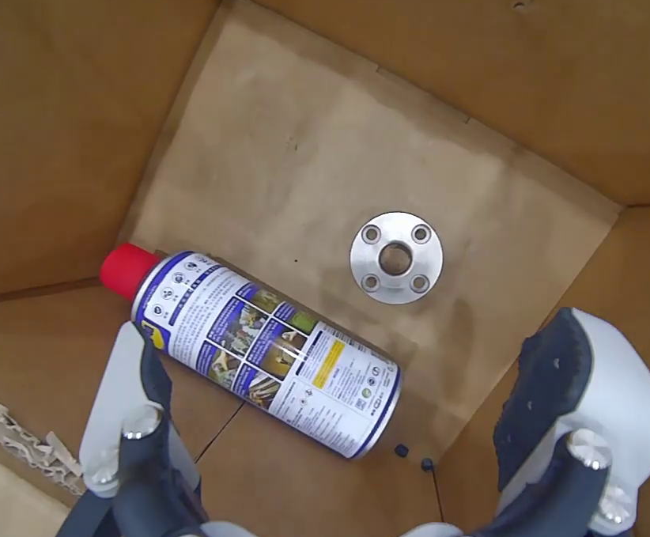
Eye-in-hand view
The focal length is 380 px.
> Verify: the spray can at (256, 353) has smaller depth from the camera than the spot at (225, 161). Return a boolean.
true
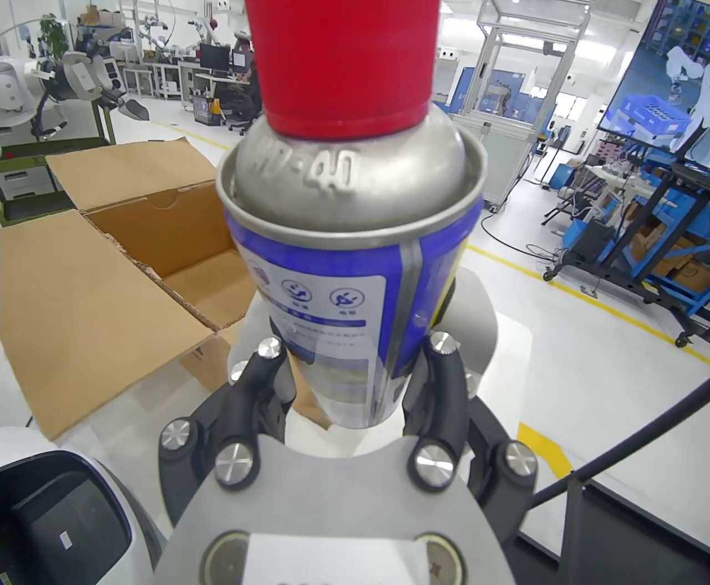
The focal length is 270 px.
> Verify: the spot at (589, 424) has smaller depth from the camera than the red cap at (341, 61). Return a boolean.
false
